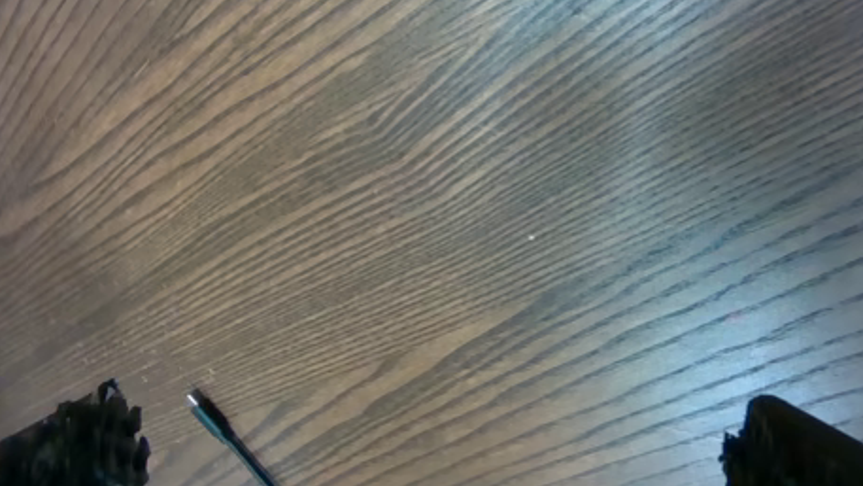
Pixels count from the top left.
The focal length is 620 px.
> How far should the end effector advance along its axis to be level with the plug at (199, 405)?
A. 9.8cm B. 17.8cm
B
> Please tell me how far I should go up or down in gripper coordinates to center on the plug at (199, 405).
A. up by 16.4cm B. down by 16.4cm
B
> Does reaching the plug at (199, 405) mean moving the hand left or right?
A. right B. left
B
